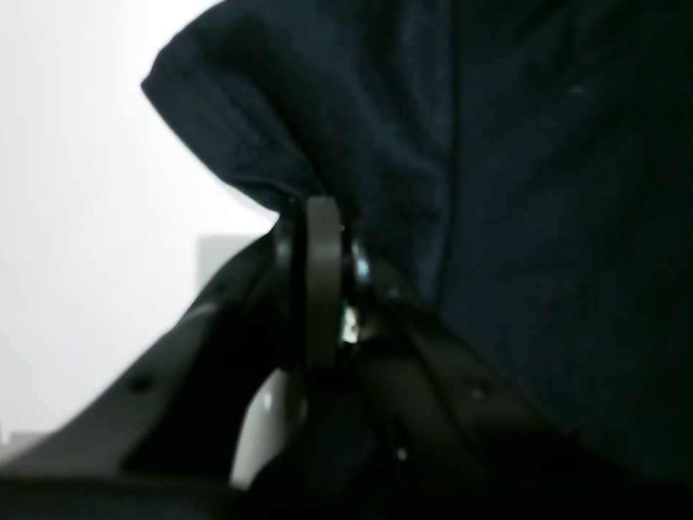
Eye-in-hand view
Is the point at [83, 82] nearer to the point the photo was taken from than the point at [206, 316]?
no
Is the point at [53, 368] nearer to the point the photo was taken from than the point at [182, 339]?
no
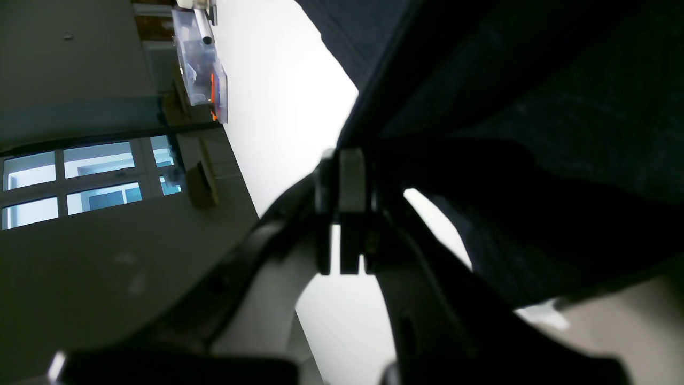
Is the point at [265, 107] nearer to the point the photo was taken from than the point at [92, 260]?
yes
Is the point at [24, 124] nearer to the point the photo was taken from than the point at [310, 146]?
no
